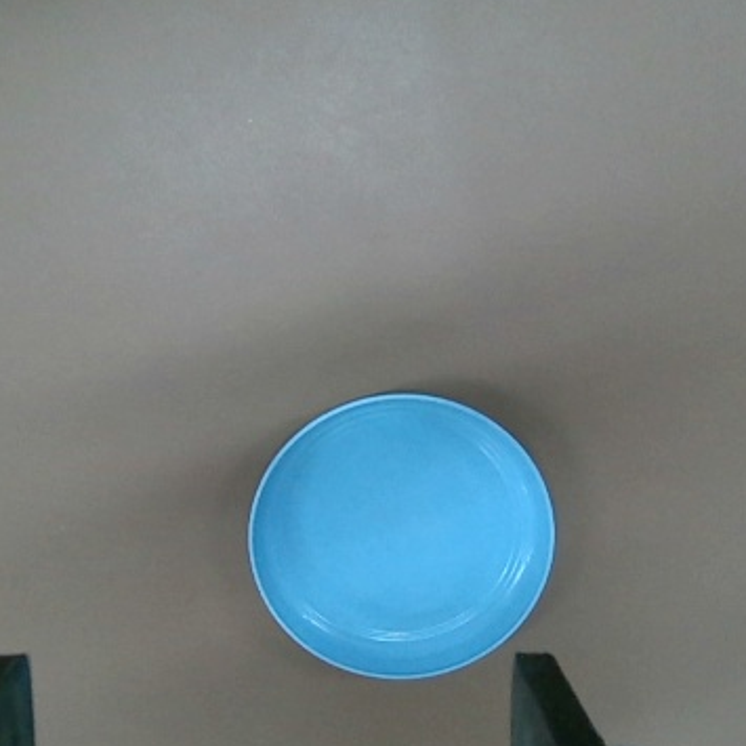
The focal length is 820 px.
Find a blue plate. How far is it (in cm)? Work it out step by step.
Pixel: (400, 522)
Edge pixels: (251, 535), (553, 535)
Size in pixels = 553 - 251 = 302 px
Real size: about 19.6 cm
Depth = focal length * real size / size in pixels = 820 * 19.6 / 302 = 53.2 cm
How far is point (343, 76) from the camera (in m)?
0.49
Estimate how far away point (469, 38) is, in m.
0.49
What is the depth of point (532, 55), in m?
0.49
